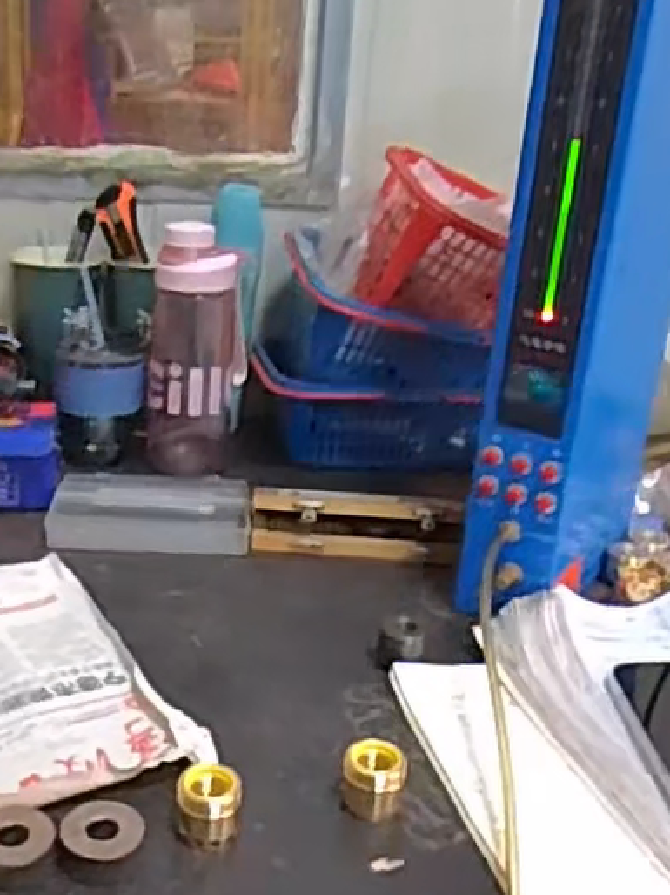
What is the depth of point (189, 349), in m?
0.926
